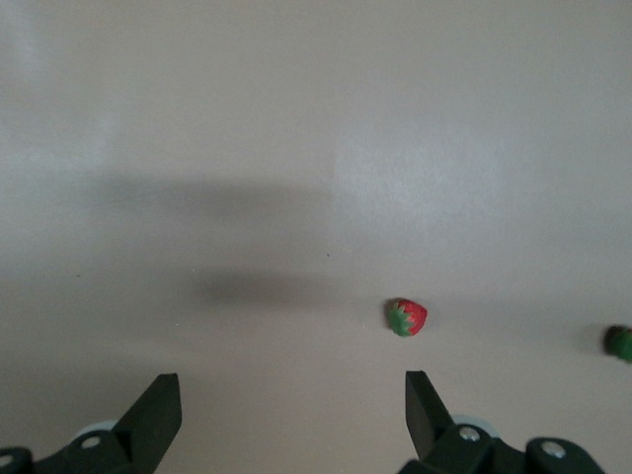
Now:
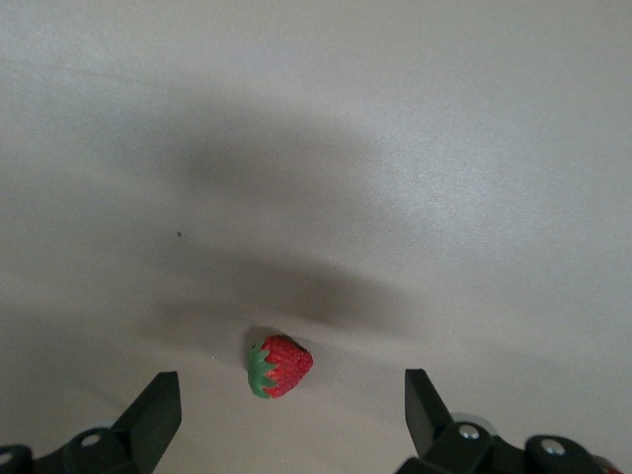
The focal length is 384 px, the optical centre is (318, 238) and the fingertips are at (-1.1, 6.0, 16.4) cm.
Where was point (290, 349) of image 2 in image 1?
[414, 303]
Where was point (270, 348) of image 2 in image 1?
[404, 305]
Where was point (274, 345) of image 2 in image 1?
[405, 303]
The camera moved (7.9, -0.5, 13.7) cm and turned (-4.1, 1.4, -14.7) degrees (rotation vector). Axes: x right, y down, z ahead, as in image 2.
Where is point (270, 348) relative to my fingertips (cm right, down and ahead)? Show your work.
In image 1: (404, 305)
Lens distortion: small
With the camera's turn undone = (404, 305) rotated by (4.1, -1.4, 14.7) degrees = (377, 295)
Shift in x = 377 - 270 = 107 px
Pixels from centre = 377 - 318 = 59 px
Depth = (focal length * move right - pixels from centre * move ahead) / shift = (384 * 7.9 - 59 * 13.7) / 107 = (3033.6 - 808.3) / 107 = 2225.3 / 107 = 20.8 cm
Right of the camera = (x - centre x) * depth / focal length = (270 - 318) * 20.8 / 384 = -2.6 cm
Down from the camera = (y - centre y) * depth / focal length = (348 - 238) * 20.8 / 384 = 6.0 cm
Offset = (right, down, depth) - fingertips = (-2.6, 6.0, 20.8) - (-1.1, 6.0, 16.4) = (-1.5, 0.0, 4.4) cm
If I closed now, would that point be between the fingertips? no
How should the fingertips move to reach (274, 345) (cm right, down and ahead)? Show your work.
In image 1: (405, 303)
Lens distortion: small
With the camera's turn undone = (405, 303) rotated by (4.1, -1.4, 14.7) degrees = (379, 293)
Shift in x = 379 - 274 = 105 px
Pixels from centre = 379 - 318 = 61 px
Depth = (focal length * move right - pixels from centre * move ahead) / shift = (384 * 7.9 - 61 * 13.7) / 105 = (3033.6 - 835.7) / 105 = 2197.9 / 105 = 20.9 cm
Right of the camera = (x - centre x) * depth / focal length = (274 - 318) * 20.9 / 384 = -2.4 cm
Down from the camera = (y - centre y) * depth / focal length = (345 - 238) * 20.9 / 384 = 5.8 cm
Offset = (right, down, depth) - fingertips = (-2.4, 5.8, 20.9) - (-1.1, 6.0, 16.4) = (-1.3, -0.2, 4.5) cm
If I closed now, would that point be between the fingertips? no
